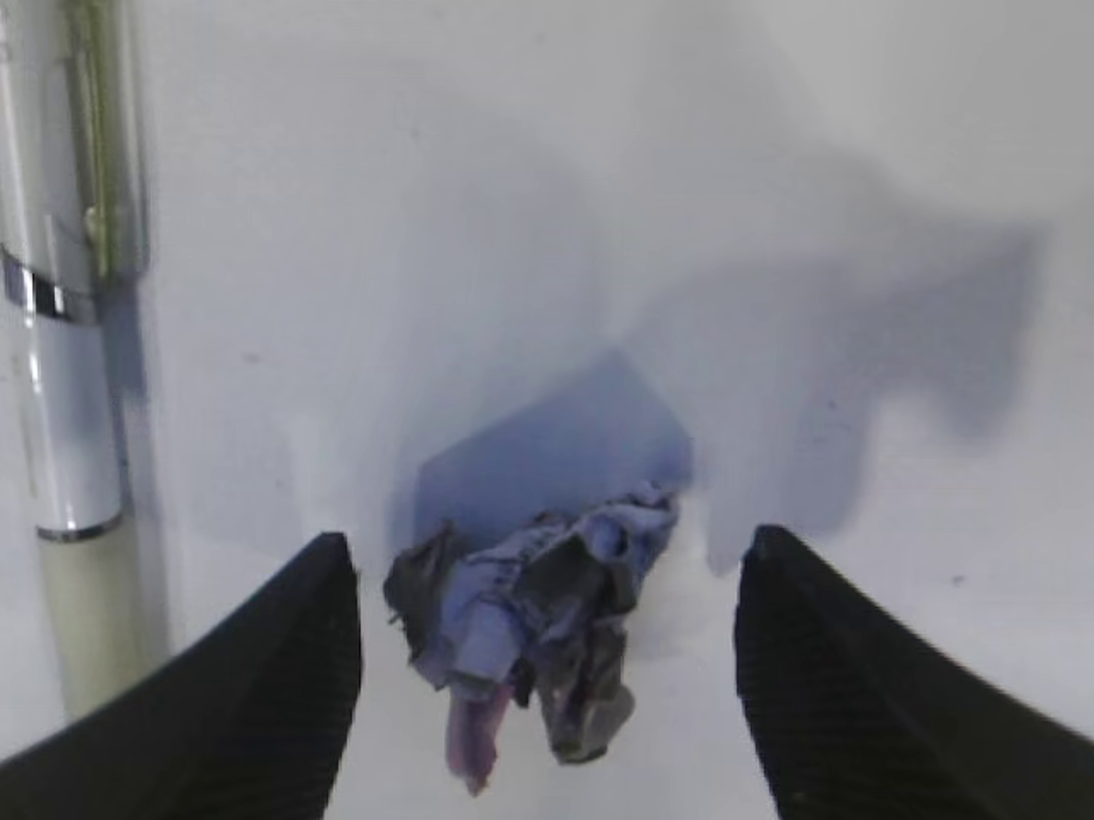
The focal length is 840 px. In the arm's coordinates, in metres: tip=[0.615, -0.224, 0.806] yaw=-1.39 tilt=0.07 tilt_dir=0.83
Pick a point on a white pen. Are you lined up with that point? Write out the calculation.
White pen: at (62, 197)
Where the gripper would land: (542, 552)
Error right in the picture ≈ -0.064 m
Error up in the picture ≈ 0.048 m
Picture right, in the arm's axes = (cos(yaw), sin(yaw)) = (cos(-1.39), sin(-1.39)) = (0.180, -0.984)
Picture up, in the arm's axes = (-sin(yaw), cos(yaw)) = (0.984, 0.180)
Move = error right * picture right + error up * picture up = -0.064 * (0.180, -0.984) + 0.048 * (0.984, 0.180) = (0.036, 0.072) m
Target = tip + move = (0.615, -0.224) + (0.036, 0.072) = (0.651, -0.152) m
Distance to move = sqrt(0.036^2 + 0.072^2) = 0.080 m
Lined up (within 0.02 m)? 0.080 >= 0.02, so no
